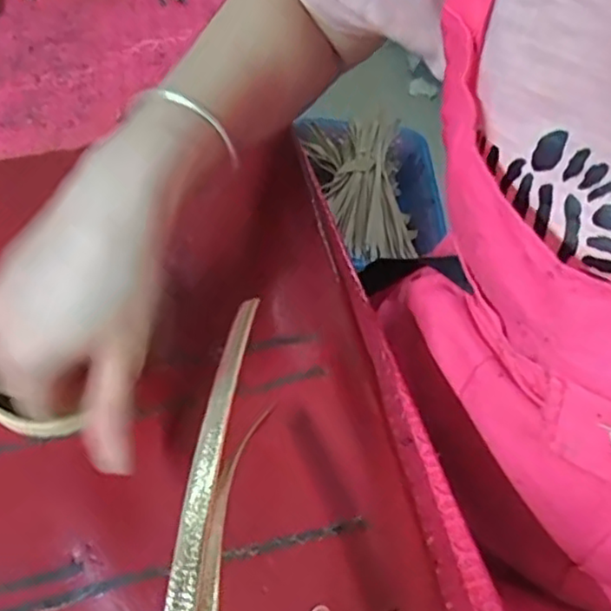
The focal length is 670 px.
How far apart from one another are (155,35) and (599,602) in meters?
0.51

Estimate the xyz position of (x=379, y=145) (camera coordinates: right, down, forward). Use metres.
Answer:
(0.134, -0.289, 1.203)

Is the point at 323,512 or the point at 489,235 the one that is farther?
the point at 323,512

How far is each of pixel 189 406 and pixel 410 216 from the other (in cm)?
98.7

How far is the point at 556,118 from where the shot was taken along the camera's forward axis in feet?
0.76

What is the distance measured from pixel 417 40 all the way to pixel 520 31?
4.16 inches

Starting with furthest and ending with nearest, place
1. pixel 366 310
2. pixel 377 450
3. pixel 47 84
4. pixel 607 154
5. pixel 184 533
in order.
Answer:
pixel 47 84 > pixel 366 310 > pixel 377 450 > pixel 607 154 > pixel 184 533

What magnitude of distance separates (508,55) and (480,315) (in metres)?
0.19

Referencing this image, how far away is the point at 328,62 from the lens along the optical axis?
0.38 m

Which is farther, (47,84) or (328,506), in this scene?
(47,84)

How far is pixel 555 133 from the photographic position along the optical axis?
234mm

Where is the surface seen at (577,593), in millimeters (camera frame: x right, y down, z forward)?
(156, 165, 390)

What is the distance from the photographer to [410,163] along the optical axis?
50.55 inches

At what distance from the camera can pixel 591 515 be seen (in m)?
0.36

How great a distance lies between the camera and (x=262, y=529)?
0.28 meters

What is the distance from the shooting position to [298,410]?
0.31 metres

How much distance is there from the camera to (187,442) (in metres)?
0.30

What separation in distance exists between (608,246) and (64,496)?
9.54 inches

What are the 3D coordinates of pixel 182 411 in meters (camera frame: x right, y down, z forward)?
(-0.058, 0.050, 0.311)

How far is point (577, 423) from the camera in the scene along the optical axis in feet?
0.96

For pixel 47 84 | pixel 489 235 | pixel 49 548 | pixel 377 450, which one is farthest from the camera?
pixel 47 84

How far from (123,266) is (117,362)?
39mm

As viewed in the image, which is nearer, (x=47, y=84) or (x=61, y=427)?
(x=61, y=427)
